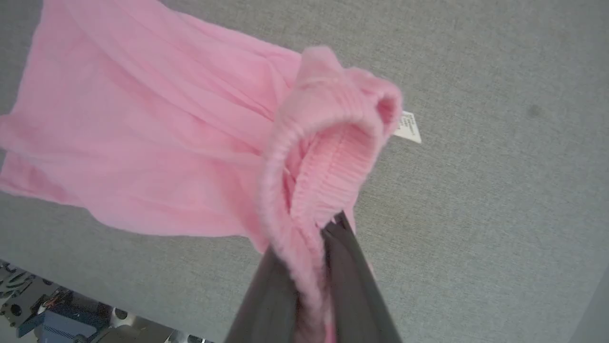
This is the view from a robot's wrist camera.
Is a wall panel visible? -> No.
